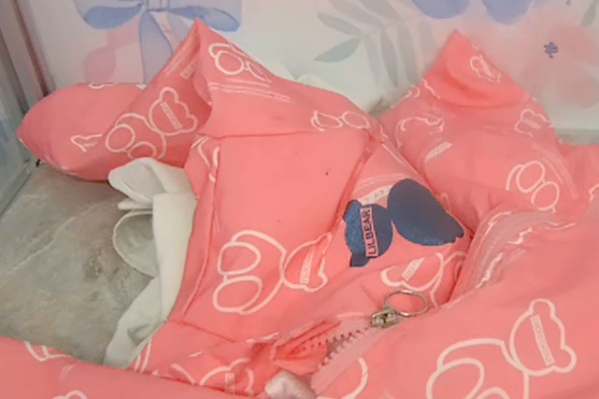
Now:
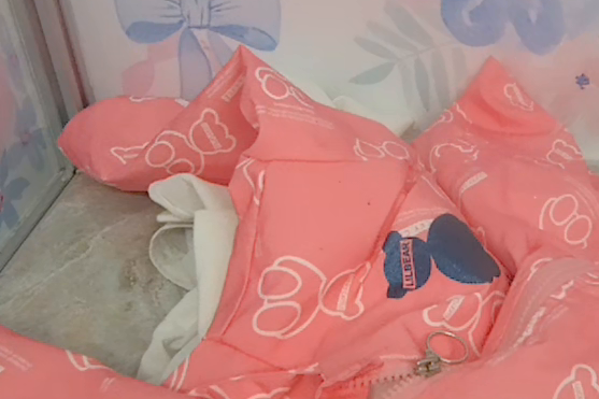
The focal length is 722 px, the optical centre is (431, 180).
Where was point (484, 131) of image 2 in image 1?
[451, 104]
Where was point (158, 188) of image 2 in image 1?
[119, 174]
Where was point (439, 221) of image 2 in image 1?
[398, 186]
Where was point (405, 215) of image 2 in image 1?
[364, 183]
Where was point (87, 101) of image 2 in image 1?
[47, 91]
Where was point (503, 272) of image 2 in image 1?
[465, 232]
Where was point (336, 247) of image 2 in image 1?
[294, 219]
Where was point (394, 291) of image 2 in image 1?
[356, 260]
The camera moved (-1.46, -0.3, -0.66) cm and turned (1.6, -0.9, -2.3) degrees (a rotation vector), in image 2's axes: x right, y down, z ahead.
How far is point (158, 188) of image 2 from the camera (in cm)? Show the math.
Match in image 1: (119, 174)
Lens distortion: small
Without the rotation = (119, 174) rotated by (-1.6, 0.9, 2.3) degrees = (132, 182)
Disparity in x = 132 − 158 = -26 px
Pixels from centre = 132 − 431 = -299 px
Depth = (focal length × move right − pixels from centre × move ahead) / disparity = (722 × (-1.46) − (-299) × (-0.66)) / (-26) = (-1054.12 − 197.34) / (-26) = -1251.46 / (-26) = 48.1 cm
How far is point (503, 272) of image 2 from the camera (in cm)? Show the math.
Match in image 1: (465, 232)
Lens distortion: small, but non-square pixels can throw off triangulation
Estimated depth ≈ 39.1 cm
